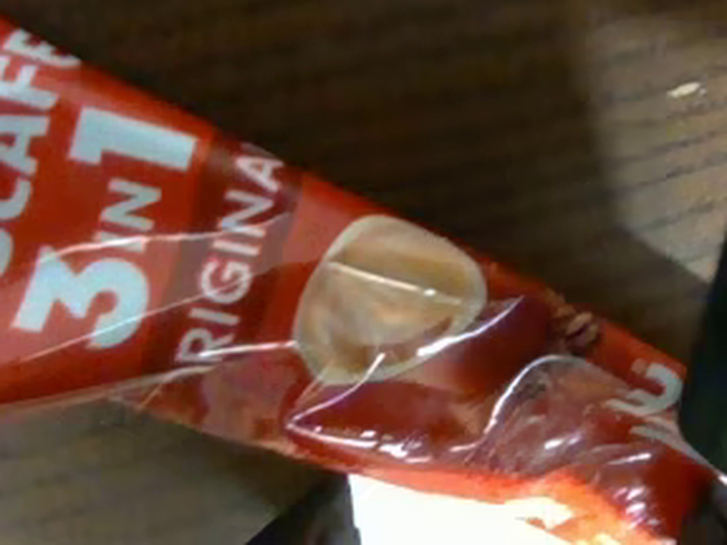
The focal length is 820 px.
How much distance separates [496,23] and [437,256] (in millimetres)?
23

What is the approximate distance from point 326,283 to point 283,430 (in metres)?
0.01

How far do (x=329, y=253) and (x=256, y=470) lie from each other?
0.04m

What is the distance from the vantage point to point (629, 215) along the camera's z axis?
0.280 ft

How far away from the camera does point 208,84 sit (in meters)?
0.07

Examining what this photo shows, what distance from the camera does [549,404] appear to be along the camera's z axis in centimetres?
7.6

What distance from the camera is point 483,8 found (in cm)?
7.3

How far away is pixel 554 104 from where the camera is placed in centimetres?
7.8

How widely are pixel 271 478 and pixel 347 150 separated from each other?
0.126 feet

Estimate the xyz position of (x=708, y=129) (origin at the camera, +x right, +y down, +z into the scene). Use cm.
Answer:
(3.6, -1.5, 8.2)

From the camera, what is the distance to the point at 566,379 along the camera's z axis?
7.5 centimetres

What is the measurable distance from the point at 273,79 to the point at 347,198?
1.5cm

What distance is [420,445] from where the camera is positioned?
75 millimetres

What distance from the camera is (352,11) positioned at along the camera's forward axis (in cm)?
7.2

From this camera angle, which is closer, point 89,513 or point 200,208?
point 200,208

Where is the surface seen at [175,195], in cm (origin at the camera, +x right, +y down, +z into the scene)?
(-1.3, -0.6, 6.3)

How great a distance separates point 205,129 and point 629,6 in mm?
41

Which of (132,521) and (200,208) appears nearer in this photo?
(200,208)

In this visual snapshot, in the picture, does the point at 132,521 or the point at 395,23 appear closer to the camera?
the point at 395,23

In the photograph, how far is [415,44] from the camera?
0.243ft

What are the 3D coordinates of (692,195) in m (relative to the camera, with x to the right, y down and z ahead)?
(0.036, -0.008, 0.085)
